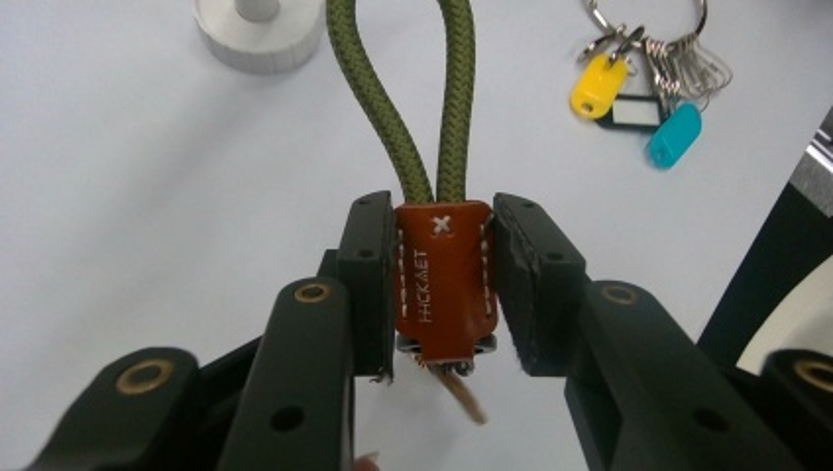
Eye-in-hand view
estimated width of the yellow tag: 2cm
